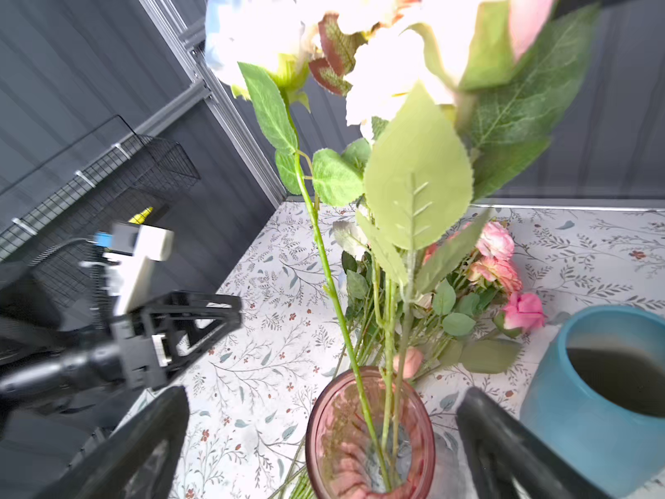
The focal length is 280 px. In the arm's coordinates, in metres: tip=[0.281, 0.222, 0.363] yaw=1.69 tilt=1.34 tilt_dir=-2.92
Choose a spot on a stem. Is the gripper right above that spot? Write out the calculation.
Stem: pixel (367, 414)
Where the gripper would land: below the picture
Gap right in the picture ~ -0.028 m
Gap up in the picture ~ 0.047 m
Picture right, in the arm's axes = (cos(yaw), sin(yaw)) = (cos(1.69), sin(1.69)) = (-0.119, 0.993)
Picture up, in the arm's axes = (-sin(yaw), cos(yaw)) = (-0.993, -0.119)
Move = gap right * picture right + gap up * picture up = -0.028 * (-0.119, 0.993) + 0.047 * (-0.993, -0.119) = (-0.043, -0.033) m
New position = tip + move = (0.281, 0.222) + (-0.043, -0.033) = (0.238, 0.189) m
Length of the move = sqrt((-0.043)**2 + (-0.033)**2) = 0.054 m
Lined up (within 0.02 m)? 0.054 >= 0.02, so no
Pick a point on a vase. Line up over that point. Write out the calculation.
Vase: pixel (342, 463)
Where the gripper would land: below the picture
Gap right in the picture ~ -0.057 m
Gap up in the picture ~ 0.023 m
Picture right, in the arm's axes = (cos(yaw), sin(yaw)) = (cos(1.69), sin(1.69)) = (-0.119, 0.993)
Picture up, in the arm's axes = (-sin(yaw), cos(yaw)) = (-0.993, -0.119)
Move = gap right * picture right + gap up * picture up = -0.057 * (-0.119, 0.993) + 0.023 * (-0.993, -0.119) = (-0.016, -0.059) m
New position = tip + move = (0.281, 0.222) + (-0.016, -0.059) = (0.265, 0.163) m
Length of the move = sqrt((-0.016)**2 + (-0.059)**2) = 0.061 m
Lined up before the move (within 0.02 m)? 0.061 >= 0.02, so no
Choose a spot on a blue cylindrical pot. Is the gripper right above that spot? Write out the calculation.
Blue cylindrical pot: pixel (616, 444)
Where the gripper would land: below the picture
Gap right in the picture ~ 0.126 m
Gap up in the picture ~ 0.020 m
Picture right, in the arm's axes = (cos(yaw), sin(yaw)) = (cos(1.69), sin(1.69)) = (-0.119, 0.993)
Picture up, in the arm's axes = (-sin(yaw), cos(yaw)) = (-0.993, -0.119)
Move = gap right * picture right + gap up * picture up = 0.126 * (-0.119, 0.993) + 0.020 * (-0.993, -0.119) = (-0.035, 0.123) m
New position = tip + move = (0.281, 0.222) + (-0.035, 0.123) = (0.246, 0.345) m
Length of the move = sqrt((-0.035)**2 + 0.123**2) = 0.128 m
Lined up (within 0.02 m)? 0.128 >= 0.02, so no
